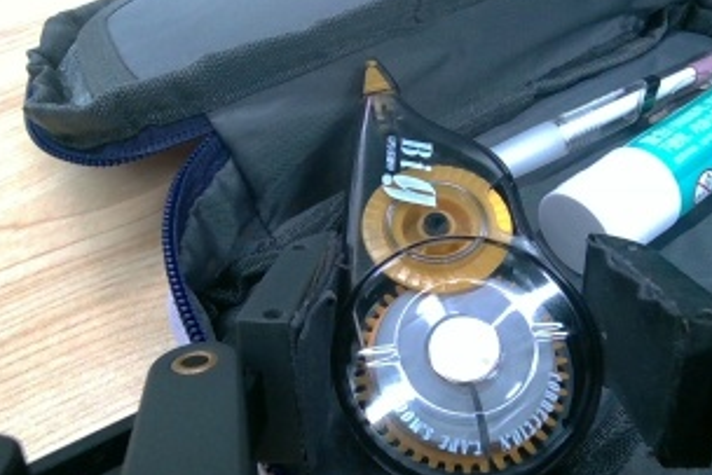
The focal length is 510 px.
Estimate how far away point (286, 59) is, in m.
0.12
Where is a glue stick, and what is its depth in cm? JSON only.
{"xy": [628, 197], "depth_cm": 12.4}
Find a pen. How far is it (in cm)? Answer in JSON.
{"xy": [558, 136], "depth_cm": 15.2}
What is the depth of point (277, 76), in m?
0.12
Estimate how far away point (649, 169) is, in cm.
12.7
